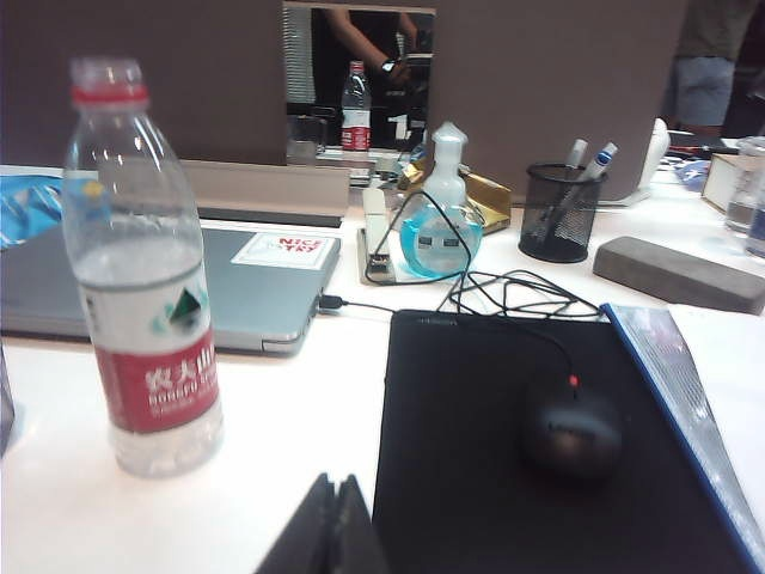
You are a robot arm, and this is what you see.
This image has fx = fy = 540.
Now find how far the mouse at (571, 425) is from the pen holder at (562, 202).
36 centimetres or so.
Say the depth of the mouse at (571, 425).
Roughly 33 centimetres from the viewpoint.
would the mouse at (571, 425) be more than 7.4 centimetres across
True or false?
False
From this photo, how wide is the pen holder at (562, 202)?
That'd be about 8 centimetres.
